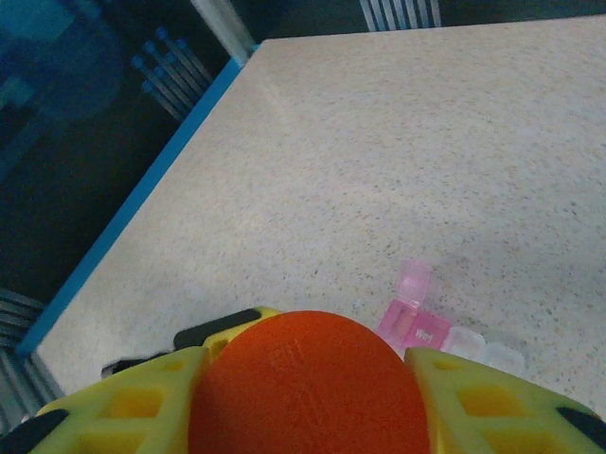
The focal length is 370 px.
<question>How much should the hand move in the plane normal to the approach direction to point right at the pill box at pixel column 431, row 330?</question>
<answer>Move 10.5 cm right and 14.2 cm down.</answer>
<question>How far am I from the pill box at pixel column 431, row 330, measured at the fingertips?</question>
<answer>Distance from the fingertips to the pill box at pixel column 431, row 330: 24.9 cm.</answer>
